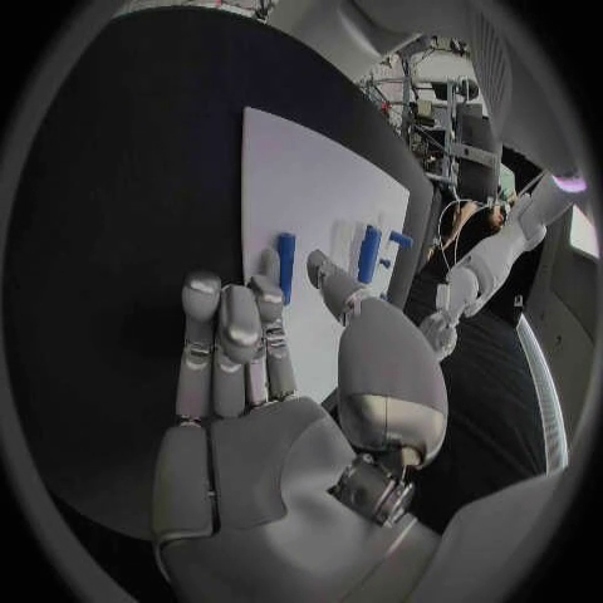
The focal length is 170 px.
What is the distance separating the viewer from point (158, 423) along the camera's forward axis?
12.4cm

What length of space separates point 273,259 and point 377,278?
0.863ft

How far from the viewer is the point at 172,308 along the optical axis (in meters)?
0.106

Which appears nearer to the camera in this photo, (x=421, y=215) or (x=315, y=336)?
(x=315, y=336)

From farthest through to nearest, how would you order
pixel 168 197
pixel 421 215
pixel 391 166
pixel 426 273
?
1. pixel 426 273
2. pixel 421 215
3. pixel 391 166
4. pixel 168 197

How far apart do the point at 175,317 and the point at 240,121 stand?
4.85 inches

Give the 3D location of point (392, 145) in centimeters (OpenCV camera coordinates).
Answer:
(15.8, -20.6, 20.9)

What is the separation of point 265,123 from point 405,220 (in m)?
0.386

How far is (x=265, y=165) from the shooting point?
0.359 feet

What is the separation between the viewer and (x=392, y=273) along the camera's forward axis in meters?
0.401

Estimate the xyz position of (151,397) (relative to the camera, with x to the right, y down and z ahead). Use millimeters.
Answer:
(-134, 71, 113)

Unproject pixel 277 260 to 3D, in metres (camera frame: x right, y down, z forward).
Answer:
(-0.015, -0.025, 0.129)

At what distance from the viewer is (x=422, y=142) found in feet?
2.937

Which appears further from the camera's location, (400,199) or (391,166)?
(400,199)

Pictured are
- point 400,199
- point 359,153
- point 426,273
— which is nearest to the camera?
point 359,153

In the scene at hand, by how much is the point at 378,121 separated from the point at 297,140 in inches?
6.17

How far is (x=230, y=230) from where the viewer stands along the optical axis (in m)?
0.116

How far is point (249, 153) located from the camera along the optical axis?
0.324 feet

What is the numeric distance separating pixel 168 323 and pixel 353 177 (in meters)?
0.220

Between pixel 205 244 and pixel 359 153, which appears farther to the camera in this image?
pixel 359 153

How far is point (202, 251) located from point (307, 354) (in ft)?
0.597

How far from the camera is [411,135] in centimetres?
87.3

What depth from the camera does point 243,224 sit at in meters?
0.115
